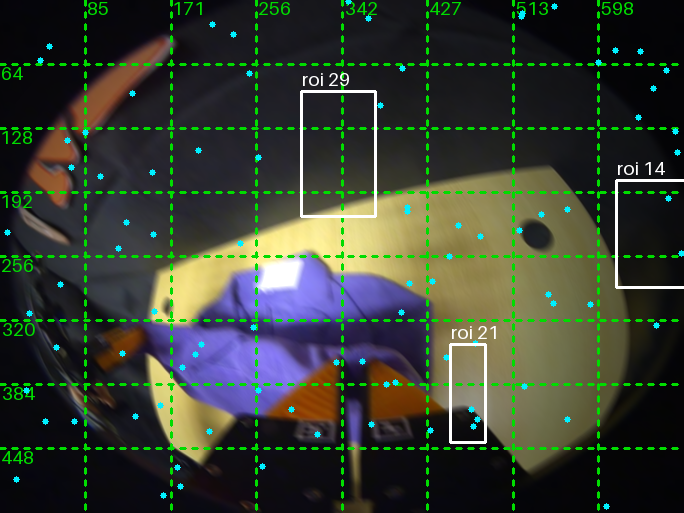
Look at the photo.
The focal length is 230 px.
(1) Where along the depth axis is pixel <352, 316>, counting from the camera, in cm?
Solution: 30.4cm.
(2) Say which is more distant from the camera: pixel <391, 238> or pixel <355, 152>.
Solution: Pixel <391, 238>.
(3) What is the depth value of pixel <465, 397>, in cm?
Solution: 19.8cm.
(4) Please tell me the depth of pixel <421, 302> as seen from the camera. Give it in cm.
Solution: 27.7cm.
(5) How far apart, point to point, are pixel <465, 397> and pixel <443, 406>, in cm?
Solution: 2.9cm.
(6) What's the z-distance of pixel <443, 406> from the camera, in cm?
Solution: 20.3cm.
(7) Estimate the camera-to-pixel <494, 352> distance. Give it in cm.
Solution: 21.4cm.
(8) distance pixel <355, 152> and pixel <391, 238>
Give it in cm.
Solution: 16.0cm.
